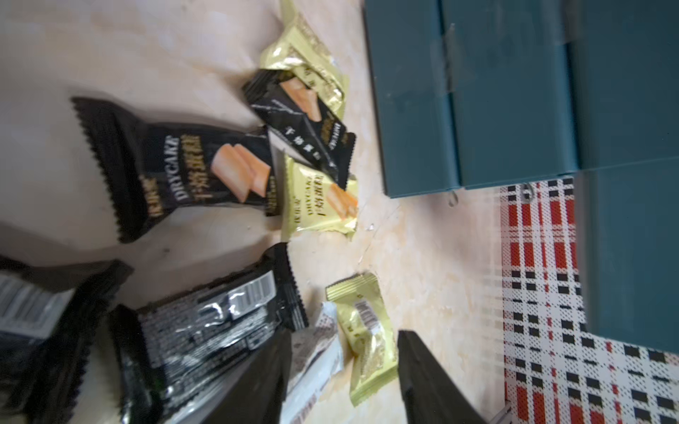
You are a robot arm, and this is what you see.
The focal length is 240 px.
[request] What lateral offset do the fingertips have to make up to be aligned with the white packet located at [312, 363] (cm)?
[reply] Should be 1.8 cm to the left.
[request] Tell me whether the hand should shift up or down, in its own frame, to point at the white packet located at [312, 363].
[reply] It's down in the gripper's frame.
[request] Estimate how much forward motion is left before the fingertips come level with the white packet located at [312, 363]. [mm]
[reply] That'd be 25 mm.
